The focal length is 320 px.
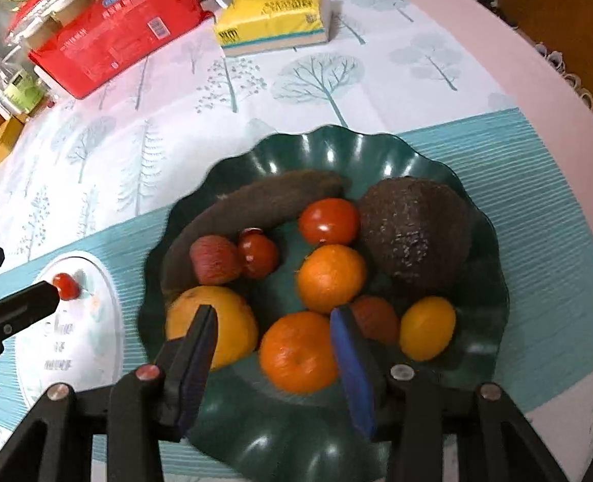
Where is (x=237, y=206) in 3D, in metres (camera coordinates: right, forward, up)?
(-0.039, 0.202, 0.023)

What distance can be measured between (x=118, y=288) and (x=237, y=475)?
184 mm

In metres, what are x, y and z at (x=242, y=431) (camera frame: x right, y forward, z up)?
(-0.030, 0.162, -0.115)

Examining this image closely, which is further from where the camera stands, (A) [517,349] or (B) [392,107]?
(B) [392,107]

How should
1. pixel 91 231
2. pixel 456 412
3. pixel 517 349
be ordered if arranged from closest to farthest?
pixel 456 412 → pixel 517 349 → pixel 91 231

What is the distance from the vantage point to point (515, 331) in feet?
0.52

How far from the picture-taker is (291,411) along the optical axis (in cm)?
16.8

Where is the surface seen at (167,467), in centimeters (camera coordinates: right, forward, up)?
(-9.1, 17.1, -16.9)

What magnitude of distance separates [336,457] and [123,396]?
0.425ft

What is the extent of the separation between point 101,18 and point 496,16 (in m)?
0.57

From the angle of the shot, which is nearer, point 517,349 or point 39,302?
point 39,302

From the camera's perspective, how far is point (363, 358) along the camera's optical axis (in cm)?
8.7

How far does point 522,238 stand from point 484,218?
0.05m

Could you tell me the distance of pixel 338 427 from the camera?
156 millimetres

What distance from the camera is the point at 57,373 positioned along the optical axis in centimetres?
22.1

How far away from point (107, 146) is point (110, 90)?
0.515ft

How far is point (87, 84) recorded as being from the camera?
0.40 m

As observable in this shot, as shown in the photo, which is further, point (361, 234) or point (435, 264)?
point (361, 234)

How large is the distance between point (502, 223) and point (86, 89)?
2.022ft

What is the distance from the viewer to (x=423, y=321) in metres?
0.15

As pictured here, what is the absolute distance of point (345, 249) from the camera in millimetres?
166

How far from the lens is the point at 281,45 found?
31.5 cm

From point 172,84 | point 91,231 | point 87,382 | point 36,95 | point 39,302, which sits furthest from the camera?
point 36,95
